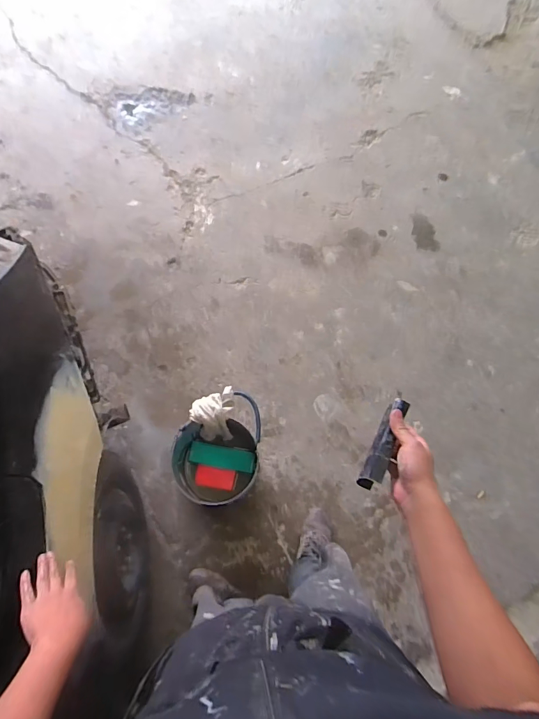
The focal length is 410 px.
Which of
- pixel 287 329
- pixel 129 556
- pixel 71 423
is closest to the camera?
pixel 71 423

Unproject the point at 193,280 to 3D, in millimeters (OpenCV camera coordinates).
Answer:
(-354, -369, 1902)

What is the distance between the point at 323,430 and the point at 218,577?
2.198 feet

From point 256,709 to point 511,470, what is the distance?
1.772m

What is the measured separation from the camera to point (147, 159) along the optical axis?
6.861 feet

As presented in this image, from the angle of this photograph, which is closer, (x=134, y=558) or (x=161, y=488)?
(x=134, y=558)

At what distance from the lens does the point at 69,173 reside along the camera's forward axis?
2.059m

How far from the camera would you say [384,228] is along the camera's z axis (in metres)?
1.957

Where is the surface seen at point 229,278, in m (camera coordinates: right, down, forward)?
(-0.184, -0.376, 1.896)

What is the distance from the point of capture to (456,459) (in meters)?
1.706

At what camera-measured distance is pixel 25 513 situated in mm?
730

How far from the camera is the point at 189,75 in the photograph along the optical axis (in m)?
2.323

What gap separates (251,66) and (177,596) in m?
2.679

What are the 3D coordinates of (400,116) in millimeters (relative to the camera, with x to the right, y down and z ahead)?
(703, -1309, 2210)

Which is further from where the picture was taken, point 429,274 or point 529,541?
point 429,274

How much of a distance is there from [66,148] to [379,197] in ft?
5.340

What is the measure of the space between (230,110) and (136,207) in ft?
2.607

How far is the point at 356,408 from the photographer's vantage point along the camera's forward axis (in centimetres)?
170.9

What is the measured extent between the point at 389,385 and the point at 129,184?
5.203 ft

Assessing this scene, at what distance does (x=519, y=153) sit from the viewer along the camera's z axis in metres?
2.181

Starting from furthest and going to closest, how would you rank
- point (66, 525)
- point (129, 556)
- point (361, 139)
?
point (361, 139), point (129, 556), point (66, 525)

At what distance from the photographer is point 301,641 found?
442 millimetres
